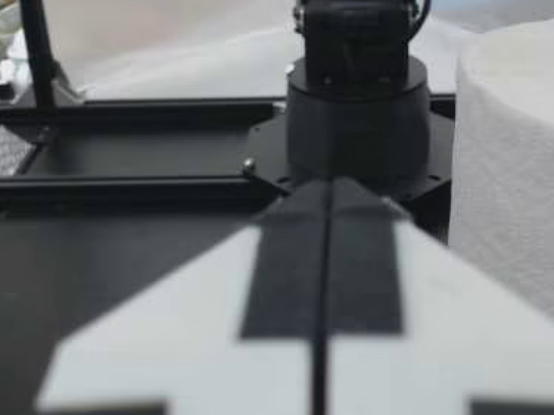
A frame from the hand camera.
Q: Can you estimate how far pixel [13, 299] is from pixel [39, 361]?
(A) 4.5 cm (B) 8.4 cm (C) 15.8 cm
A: (B)
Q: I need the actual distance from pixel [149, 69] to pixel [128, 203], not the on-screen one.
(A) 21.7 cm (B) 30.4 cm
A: (B)
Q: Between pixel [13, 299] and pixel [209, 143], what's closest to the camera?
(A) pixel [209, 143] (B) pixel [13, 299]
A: (B)
